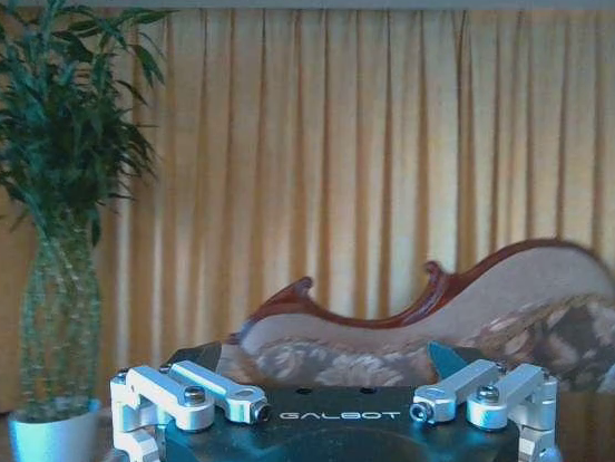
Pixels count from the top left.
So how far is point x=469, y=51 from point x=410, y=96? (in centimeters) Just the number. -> 42.1
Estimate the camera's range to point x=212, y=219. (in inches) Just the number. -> 96.9
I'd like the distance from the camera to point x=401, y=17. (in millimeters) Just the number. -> 2483
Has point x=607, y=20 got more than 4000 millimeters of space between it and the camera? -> no
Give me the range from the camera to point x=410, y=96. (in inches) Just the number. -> 97.1
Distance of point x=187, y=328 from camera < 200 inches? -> yes
